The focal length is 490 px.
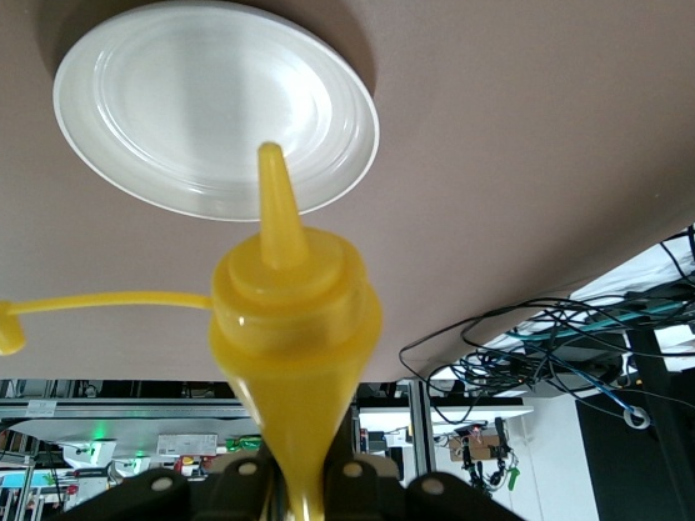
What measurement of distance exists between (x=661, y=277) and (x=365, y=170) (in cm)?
54.6

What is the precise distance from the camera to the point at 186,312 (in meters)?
0.670

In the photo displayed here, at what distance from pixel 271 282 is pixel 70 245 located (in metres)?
0.454

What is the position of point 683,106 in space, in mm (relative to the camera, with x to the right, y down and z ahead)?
(238, -109, 340)

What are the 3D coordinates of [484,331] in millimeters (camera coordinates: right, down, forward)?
(231, 120, 817)

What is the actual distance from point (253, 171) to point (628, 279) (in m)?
0.558

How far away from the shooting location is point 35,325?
2.257 ft

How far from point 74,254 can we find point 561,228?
0.505 m

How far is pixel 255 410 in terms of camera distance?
0.396 feet

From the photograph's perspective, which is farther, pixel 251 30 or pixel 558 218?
pixel 558 218

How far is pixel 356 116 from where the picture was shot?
314mm

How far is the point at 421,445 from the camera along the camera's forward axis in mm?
1069

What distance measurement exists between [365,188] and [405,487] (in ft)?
1.057

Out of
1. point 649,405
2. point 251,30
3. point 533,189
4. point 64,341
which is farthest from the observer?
point 649,405

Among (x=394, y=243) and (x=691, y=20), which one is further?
(x=394, y=243)

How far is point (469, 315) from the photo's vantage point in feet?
2.419

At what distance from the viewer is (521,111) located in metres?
0.338

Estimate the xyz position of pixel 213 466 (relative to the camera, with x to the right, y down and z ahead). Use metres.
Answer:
(-0.033, 0.051, 0.120)

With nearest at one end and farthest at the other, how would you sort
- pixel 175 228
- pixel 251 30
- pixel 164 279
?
pixel 251 30 < pixel 175 228 < pixel 164 279

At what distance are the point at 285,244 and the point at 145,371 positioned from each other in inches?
37.63

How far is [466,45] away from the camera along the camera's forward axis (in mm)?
285

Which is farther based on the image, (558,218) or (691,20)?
(558,218)

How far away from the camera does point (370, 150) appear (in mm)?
326
